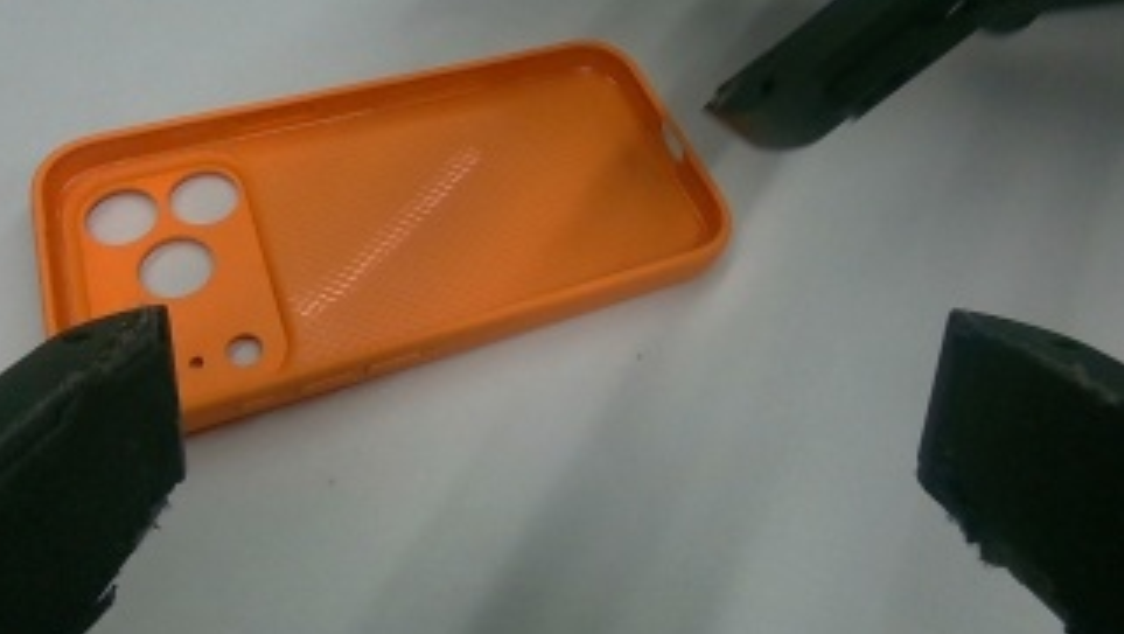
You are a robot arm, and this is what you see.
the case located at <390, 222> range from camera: 19 cm.
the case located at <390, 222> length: 16 cm.
